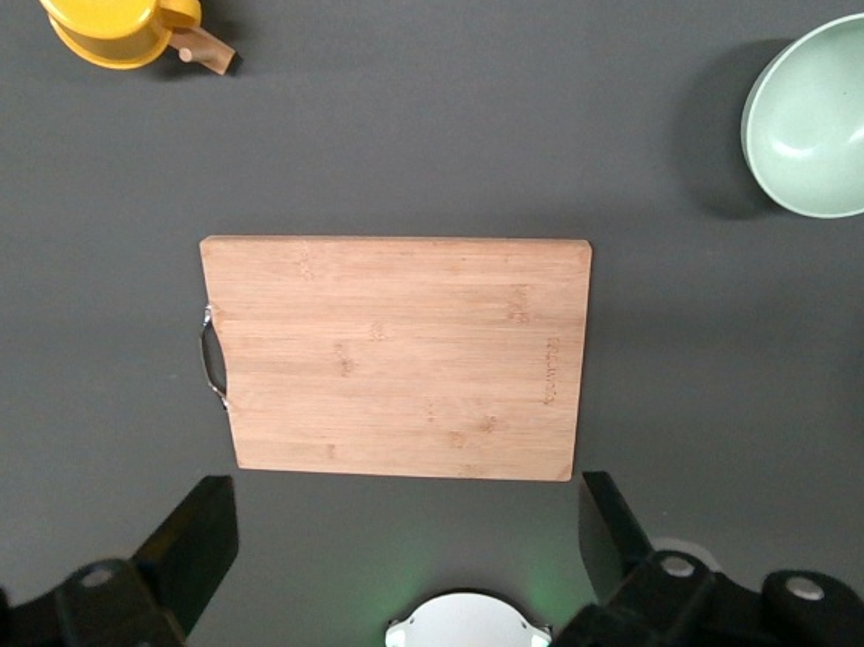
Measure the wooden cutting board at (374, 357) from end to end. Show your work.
True span ≈ 32.5 cm
Endpoints: (223, 355), (583, 361)
Apparent span = √((583 − 223)² + (361 − 355)²) = 360 px
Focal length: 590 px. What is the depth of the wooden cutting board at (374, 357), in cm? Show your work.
Depth = focal length × true span / apparent span = 590 × 32.5 / 360 = 53.3 cm
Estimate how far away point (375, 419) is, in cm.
55.3
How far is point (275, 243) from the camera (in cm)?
49.6
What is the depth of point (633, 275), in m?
0.499
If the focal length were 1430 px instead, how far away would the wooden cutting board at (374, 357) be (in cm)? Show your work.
Depth = focal length × true span / apparent span = 1430 × 32.5 / 360 = 129.1 cm
